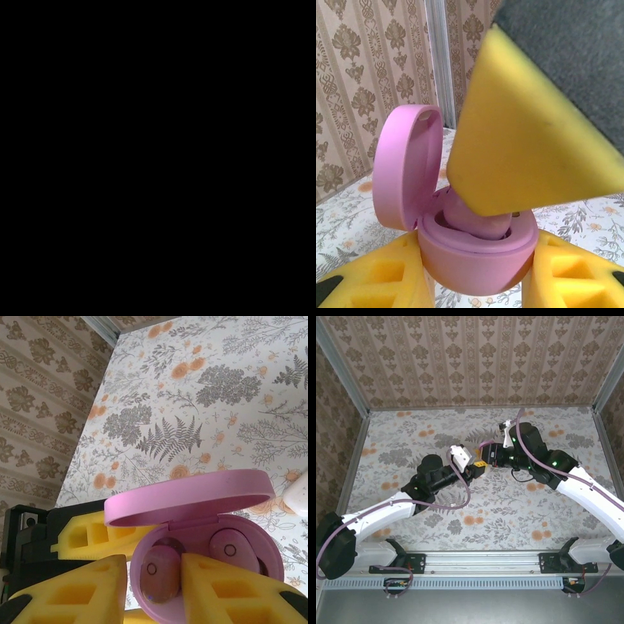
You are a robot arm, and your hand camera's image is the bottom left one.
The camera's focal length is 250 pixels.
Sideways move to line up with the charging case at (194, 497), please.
right: 0.4 inches
